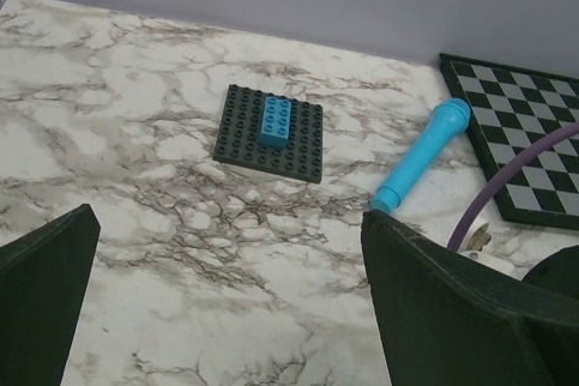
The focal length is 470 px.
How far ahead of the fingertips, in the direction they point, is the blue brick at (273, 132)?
29.3 centimetres from the fingertips.

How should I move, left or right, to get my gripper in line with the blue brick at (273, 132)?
For the blue brick at (273, 132), it's right.

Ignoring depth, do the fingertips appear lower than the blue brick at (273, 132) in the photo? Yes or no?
Yes.

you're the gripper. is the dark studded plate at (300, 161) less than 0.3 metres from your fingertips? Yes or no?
no

